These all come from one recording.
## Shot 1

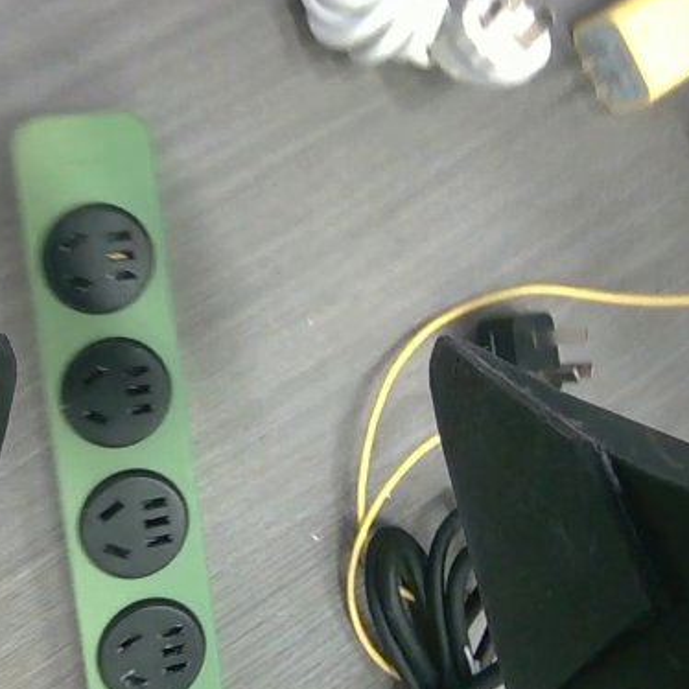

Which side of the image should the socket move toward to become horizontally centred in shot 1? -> Right
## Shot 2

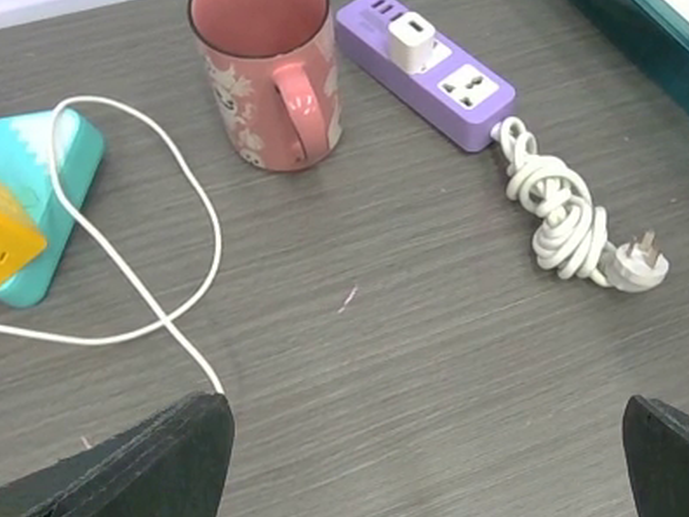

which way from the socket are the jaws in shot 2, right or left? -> Left
